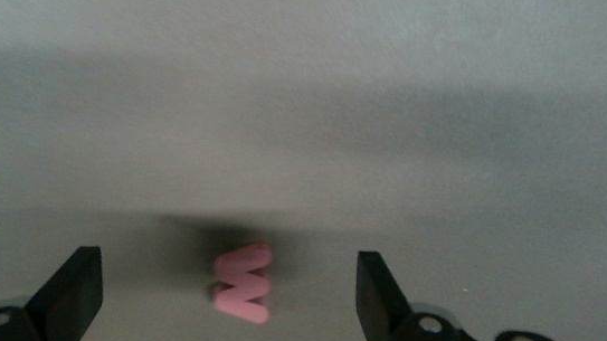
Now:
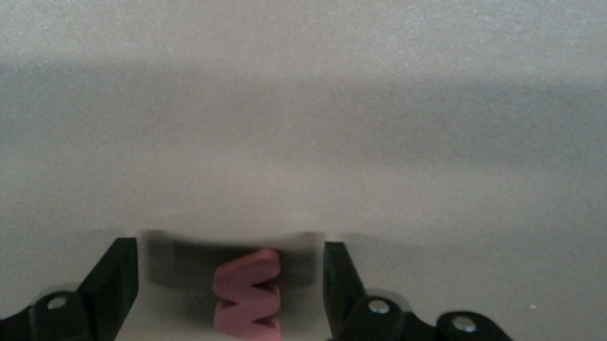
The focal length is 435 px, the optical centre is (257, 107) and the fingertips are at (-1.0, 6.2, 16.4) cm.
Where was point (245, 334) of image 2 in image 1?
[237, 311]
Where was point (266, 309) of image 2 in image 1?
[258, 291]
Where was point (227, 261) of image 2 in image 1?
[225, 251]
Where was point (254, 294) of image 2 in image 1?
[248, 279]
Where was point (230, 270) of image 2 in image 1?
[228, 258]
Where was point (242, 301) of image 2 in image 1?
[237, 284]
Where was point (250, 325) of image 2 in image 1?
[243, 304]
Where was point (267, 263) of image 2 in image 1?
[262, 254]
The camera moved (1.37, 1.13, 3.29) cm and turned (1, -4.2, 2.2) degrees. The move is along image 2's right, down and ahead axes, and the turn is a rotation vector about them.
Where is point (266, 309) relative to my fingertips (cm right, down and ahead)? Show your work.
Same point in image 1: (258, 291)
Lens distortion: small
With the camera's turn undone = (258, 291) rotated by (-1, 4.2, -2.2) degrees = (297, 300)
Disparity in x = 297 - 266 = 31 px
Pixels from centre = 297 - 257 = 40 px
Depth = (focal length × move right - pixels from centre × move ahead) / disparity = (435 × 1.37 - 40 × 3.29) / 31 = (595.95 - 131.6) / 31 = 464.35 / 31 = 15.0 cm
Right of the camera = (x - centre x) × depth / focal length = (266 - 257) × 15.0 / 435 = 0.3 cm
Down from the camera = (y - centre y) × depth / focal length = (309 - 107) × 15.0 / 435 = 7.0 cm
From the fingertips = (right, down, depth) - fingertips = (0.3, 7.0, 15.0) - (-1.0, 6.2, 16.4) = (1.3, 0.8, -1.4) cm
Between the fingers? yes
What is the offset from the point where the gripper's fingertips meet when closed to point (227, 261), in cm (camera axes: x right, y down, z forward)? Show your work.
Same point in image 1: (225, 251)
Lens distortion: small
With the camera's turn undone = (225, 251) rotated by (-1, 4.2, -2.2) degrees = (263, 260)
Disparity in x = 263 - 227 = 36 px
Pixels from centre = 263 - 257 = 6 px
Depth = (focal length × move right - pixels from centre × move ahead) / disparity = (435 × 1.37 - 6 × 3.29) / 36 = (595.95 - 19.74) / 36 = 576.21 / 36 = 16.0 cm
Right of the camera = (x - centre x) × depth / focal length = (227 - 257) × 16.0 / 435 = -1.1 cm
Down from the camera = (y - centre y) × depth / focal length = (261 - 107) × 16.0 / 435 = 5.7 cm
From the fingertips = (right, down, depth) - fingertips = (-1.1, 5.7, 16.0) - (-1.0, 6.2, 16.4) = (-0.1, -0.5, -0.4) cm
Between the fingers? yes
